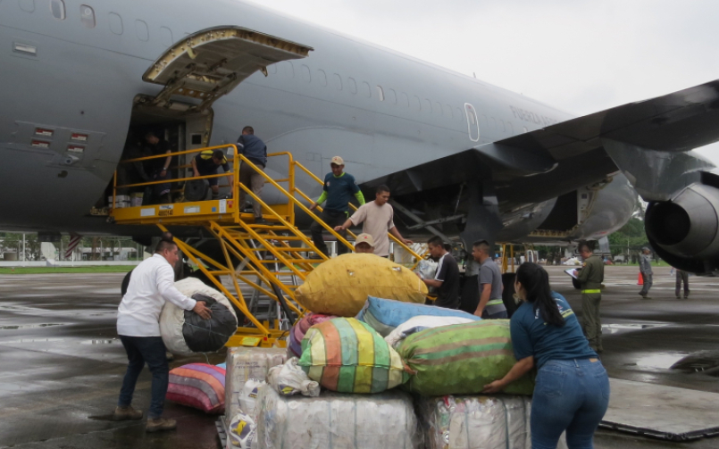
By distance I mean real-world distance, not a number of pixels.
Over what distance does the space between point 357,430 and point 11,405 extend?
11.3ft

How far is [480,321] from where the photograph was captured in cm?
453

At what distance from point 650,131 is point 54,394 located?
767 cm

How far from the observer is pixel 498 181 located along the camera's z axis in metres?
11.8

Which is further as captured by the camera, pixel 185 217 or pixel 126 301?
pixel 185 217

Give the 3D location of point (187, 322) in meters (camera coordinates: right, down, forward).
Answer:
(-1.29, 0.74, 5.45)

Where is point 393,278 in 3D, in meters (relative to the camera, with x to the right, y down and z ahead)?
(0.27, 0.44, 6.16)

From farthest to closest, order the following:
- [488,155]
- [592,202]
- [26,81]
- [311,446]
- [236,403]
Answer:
[592,202] > [488,155] > [26,81] > [236,403] > [311,446]

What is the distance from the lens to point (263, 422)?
13.0 ft

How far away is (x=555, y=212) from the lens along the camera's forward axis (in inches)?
687

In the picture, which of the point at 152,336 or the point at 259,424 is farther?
the point at 152,336

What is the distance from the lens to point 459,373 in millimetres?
4058

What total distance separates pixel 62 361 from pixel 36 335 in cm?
280

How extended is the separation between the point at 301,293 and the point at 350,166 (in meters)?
5.78

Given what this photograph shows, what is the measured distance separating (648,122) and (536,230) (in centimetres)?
786

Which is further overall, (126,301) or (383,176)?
(383,176)

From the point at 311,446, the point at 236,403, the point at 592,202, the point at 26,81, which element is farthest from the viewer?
the point at 592,202

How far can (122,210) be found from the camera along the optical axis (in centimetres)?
921

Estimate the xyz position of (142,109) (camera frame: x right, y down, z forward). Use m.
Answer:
(-2.74, -1.45, 9.01)

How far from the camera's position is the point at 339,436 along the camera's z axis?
12.8 ft

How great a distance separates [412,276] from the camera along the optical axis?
633 centimetres

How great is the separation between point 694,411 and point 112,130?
6536 millimetres

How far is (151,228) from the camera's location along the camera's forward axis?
10217 mm
